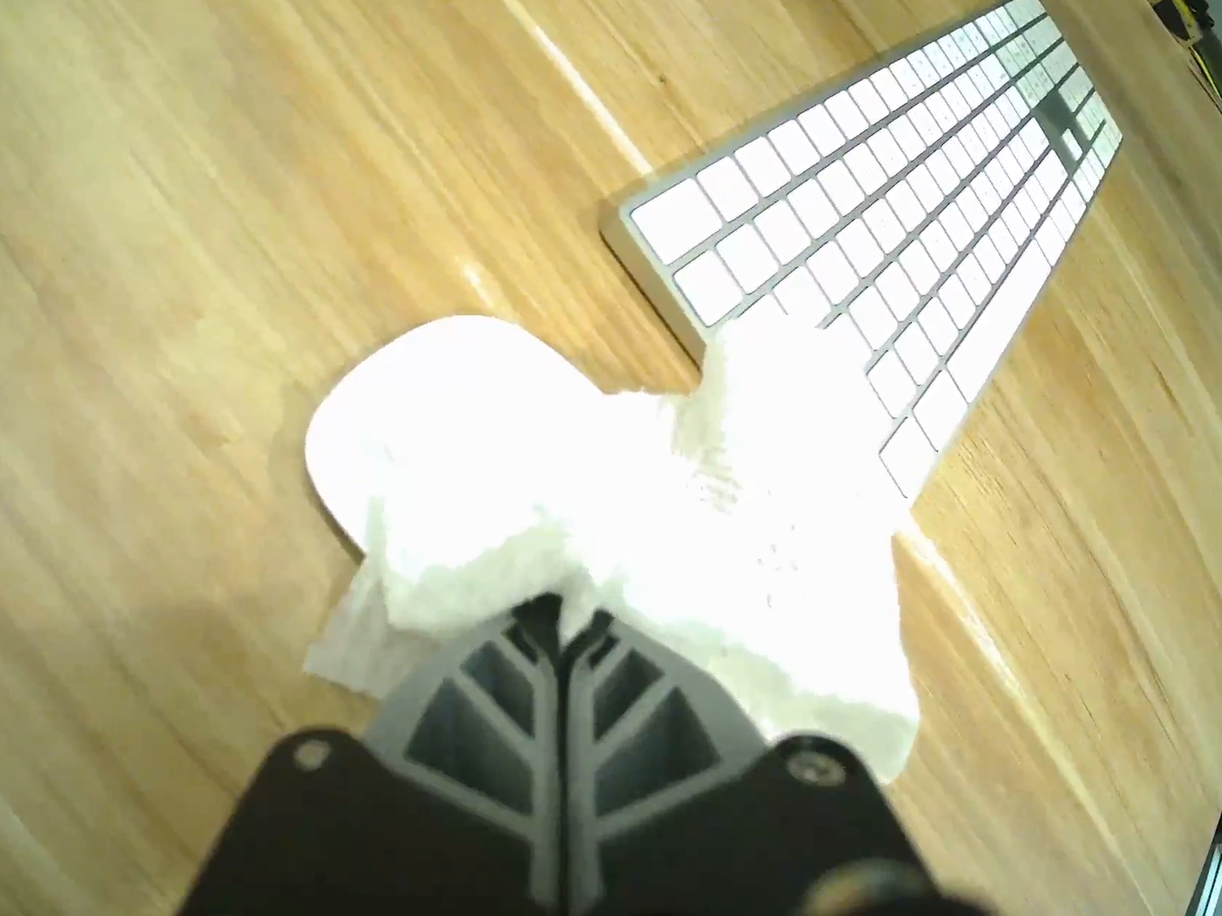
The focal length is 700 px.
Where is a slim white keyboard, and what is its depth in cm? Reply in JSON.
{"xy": [902, 213], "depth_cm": 23.1}
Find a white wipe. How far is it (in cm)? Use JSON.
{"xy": [727, 518], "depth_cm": 13.6}
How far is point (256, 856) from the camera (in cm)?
6.1
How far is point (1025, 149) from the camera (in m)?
0.301
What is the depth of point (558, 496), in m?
0.127
